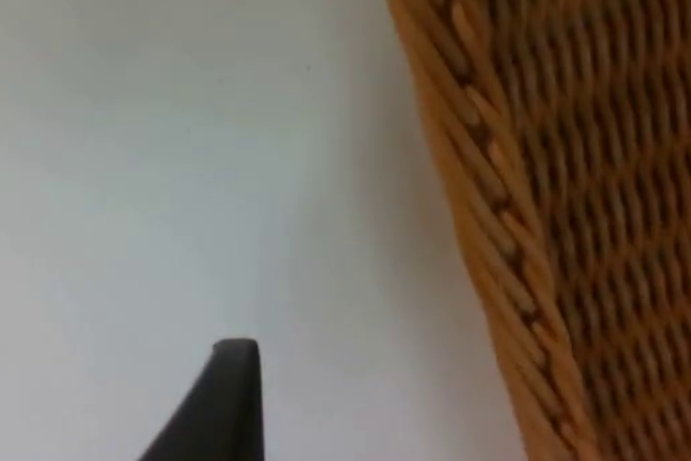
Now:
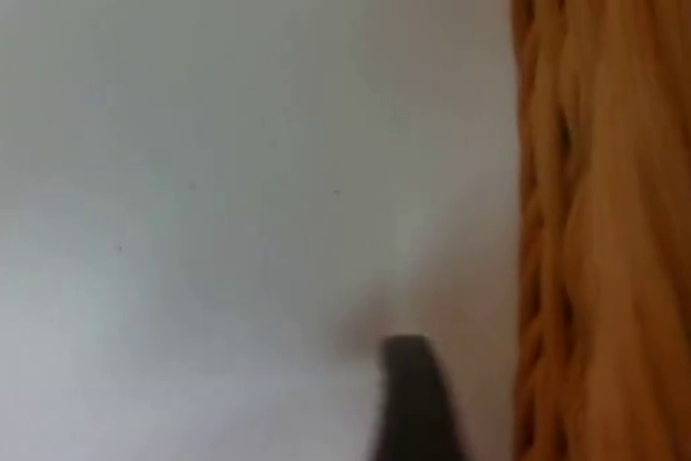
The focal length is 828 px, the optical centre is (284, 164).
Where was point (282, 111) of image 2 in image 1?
[274, 25]
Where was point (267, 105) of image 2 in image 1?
[264, 23]
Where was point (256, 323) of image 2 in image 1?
[292, 158]
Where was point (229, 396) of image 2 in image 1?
[287, 207]
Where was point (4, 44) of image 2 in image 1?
[109, 22]
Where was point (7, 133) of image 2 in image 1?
[122, 73]
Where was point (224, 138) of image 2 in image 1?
[244, 49]
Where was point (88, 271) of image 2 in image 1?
[185, 145]
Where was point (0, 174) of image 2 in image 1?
[124, 97]
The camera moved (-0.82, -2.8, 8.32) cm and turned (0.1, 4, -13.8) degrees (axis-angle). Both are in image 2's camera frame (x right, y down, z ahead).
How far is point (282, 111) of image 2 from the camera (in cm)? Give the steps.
Same point in image 1: (274, 25)
Lens distortion: small
Corrected for the turn = (274, 25) rotated by (-0.1, -4, 13.8) degrees = (250, 21)
Parallax in y = 21 - 111 = -90 px
Pixels from centre = 21 - 164 = -143 px
Depth = (focal length * move down - pixels from centre * move ahead) / parallax = (828 * (-2.8) - (-143) * 8.32) / (-90) = (-2318.4 - (-1189.76)) / (-90) = -1128.64 / (-90) = 12.5 cm
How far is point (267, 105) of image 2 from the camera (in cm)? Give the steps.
Same point in image 1: (264, 23)
Lens distortion: small
Corrected for the turn = (264, 23) rotated by (-0.1, -4, 13.8) degrees = (241, 16)
Parallax in y = 16 - 105 = -89 px
Pixels from centre = 16 - 164 = -148 px
Depth = (focal length * move down - pixels from centre * move ahead) / parallax = (828 * (-2.8) - (-148) * 8.32) / (-89) = (-2318.4 - (-1231.36)) / (-89) = -1087.04 / (-89) = 12.2 cm
